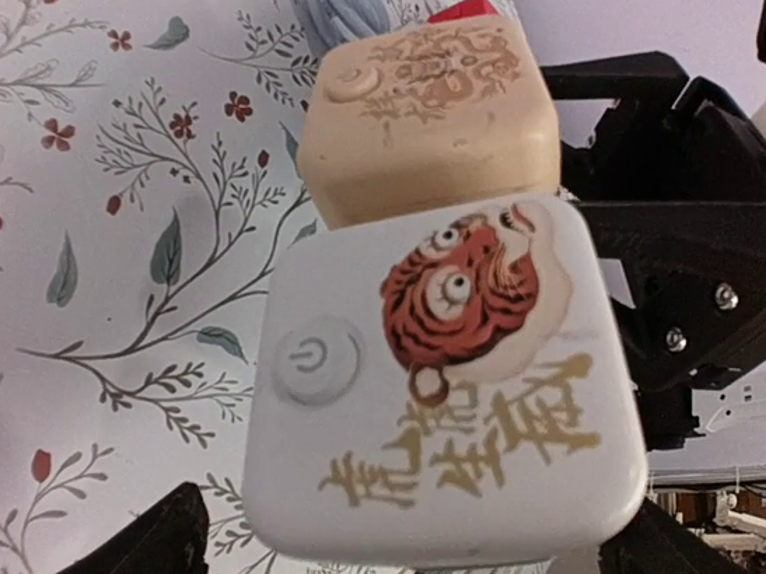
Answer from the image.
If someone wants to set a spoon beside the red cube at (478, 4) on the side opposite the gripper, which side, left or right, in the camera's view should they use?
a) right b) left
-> a
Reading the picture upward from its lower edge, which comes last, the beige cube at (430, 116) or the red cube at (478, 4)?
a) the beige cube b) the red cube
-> b
